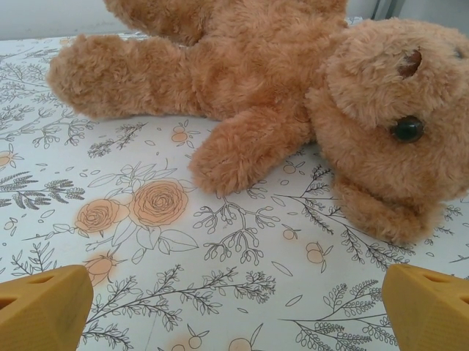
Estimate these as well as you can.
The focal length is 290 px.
(1) left or right of the jaws: the brown teddy bear
Solution: Right
(2) Give me the depth of the brown teddy bear.
Solution: About 7.4 inches
(3) Looking at this wrist-camera photo, should the end effector go up or down to be pointed right at the brown teddy bear?
Solution: Up
